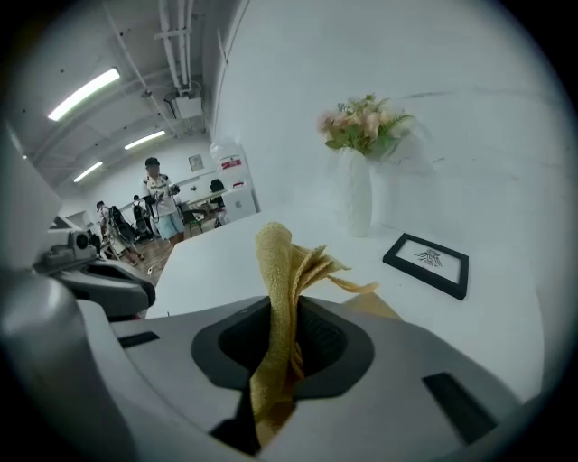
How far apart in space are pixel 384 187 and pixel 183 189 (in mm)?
5824

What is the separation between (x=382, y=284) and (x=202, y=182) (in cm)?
577.7

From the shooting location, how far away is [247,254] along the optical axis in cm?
35.1

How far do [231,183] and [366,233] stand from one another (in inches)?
53.09

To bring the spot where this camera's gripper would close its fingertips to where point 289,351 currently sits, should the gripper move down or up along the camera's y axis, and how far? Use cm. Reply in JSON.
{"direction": "down", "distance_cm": 3.9}

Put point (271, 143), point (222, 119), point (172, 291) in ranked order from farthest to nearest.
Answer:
1. point (222, 119)
2. point (271, 143)
3. point (172, 291)

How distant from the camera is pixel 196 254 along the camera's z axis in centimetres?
39.4

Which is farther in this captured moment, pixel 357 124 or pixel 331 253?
pixel 331 253

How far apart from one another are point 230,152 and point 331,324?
5.019ft

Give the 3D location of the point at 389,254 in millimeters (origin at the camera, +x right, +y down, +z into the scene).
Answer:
(193, 50, 222)

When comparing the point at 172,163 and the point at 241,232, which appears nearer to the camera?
the point at 241,232

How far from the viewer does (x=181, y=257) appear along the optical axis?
39.3 cm

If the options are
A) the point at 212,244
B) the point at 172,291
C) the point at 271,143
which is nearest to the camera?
the point at 172,291

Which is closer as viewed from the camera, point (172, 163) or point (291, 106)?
point (291, 106)

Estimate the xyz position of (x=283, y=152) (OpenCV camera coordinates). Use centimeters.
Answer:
(-2.5, -38.9, 64.8)

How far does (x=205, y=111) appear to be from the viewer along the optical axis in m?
2.534

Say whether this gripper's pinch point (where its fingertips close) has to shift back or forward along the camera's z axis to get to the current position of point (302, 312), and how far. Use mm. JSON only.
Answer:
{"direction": "back", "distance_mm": 22}

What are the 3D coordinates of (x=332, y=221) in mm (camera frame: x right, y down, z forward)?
(142, -19, 422)

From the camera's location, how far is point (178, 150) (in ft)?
12.413

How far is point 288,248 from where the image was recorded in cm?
10.7

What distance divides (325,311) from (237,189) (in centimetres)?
140.3

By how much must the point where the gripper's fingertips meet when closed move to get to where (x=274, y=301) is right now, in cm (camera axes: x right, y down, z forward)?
(-0.3, -0.1, -1.9)

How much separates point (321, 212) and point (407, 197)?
0.298 m

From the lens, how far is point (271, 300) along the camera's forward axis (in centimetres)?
9.0

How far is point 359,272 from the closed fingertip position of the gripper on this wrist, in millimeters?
184

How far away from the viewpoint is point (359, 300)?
137mm

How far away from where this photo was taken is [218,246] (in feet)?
1.379
